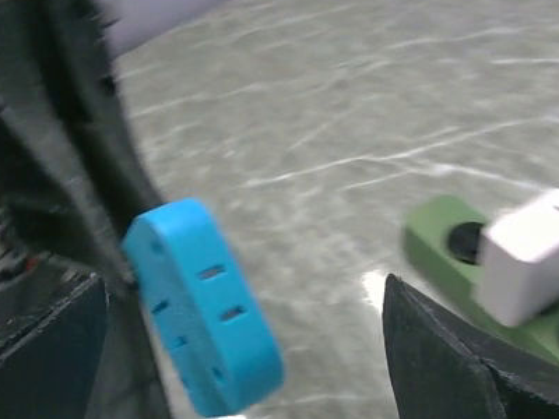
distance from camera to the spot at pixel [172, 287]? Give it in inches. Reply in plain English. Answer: In this image, the depth of the spot at pixel [172, 287] is roughly 6.3 inches.
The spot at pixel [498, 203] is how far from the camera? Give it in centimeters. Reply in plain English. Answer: The z-distance from the camera to the spot at pixel [498, 203] is 40.7 centimeters.
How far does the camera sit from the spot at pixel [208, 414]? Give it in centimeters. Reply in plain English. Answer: The distance between the lens and the spot at pixel [208, 414] is 17.5 centimeters.
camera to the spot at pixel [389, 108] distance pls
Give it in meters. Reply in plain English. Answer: The spot at pixel [389, 108] sits 0.498 meters from the camera.
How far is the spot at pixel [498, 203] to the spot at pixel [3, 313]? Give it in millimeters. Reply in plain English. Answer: In the real scene, the spot at pixel [498, 203] and the spot at pixel [3, 313] are separated by 414 millimeters, point to point.
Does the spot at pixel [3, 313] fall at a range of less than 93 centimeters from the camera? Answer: yes
